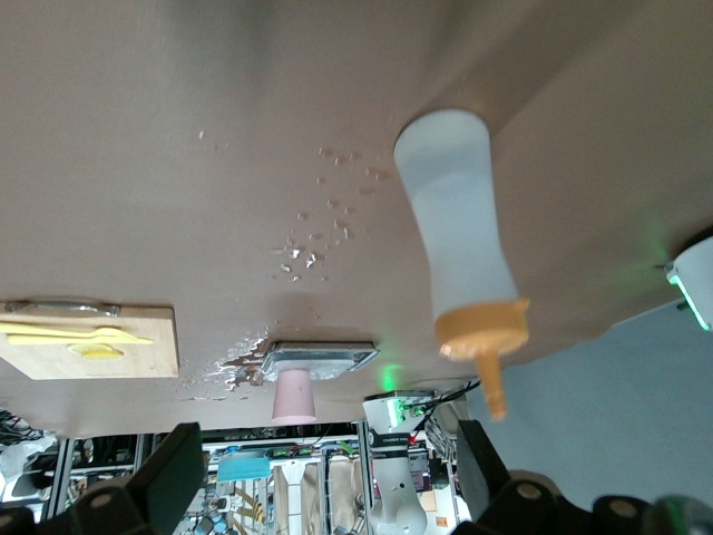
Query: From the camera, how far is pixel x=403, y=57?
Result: 25.6 cm
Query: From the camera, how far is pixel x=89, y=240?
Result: 40.3 cm
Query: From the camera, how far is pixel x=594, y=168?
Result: 37.3 cm
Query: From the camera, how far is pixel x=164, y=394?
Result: 105.3 cm
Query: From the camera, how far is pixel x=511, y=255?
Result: 51.9 cm
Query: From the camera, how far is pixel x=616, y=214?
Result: 45.1 cm
